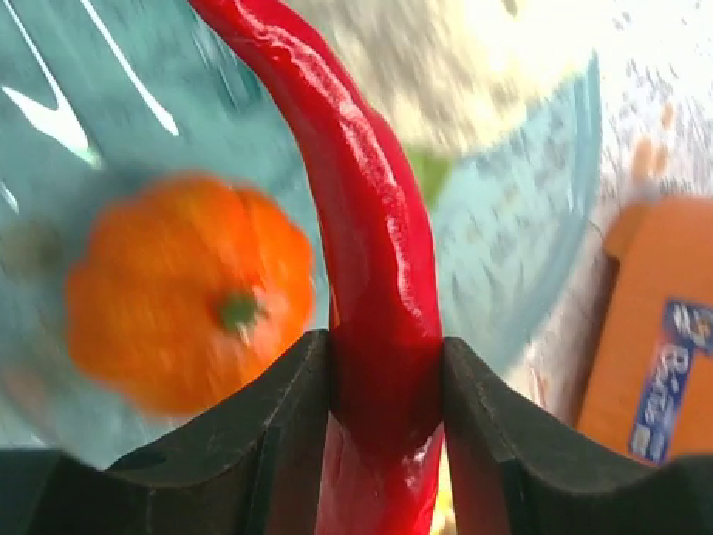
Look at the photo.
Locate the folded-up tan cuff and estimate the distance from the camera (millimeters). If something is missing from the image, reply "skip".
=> skip
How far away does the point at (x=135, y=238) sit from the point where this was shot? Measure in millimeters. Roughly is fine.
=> 173 millimeters
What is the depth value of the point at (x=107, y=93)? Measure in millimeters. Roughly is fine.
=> 200 millimeters
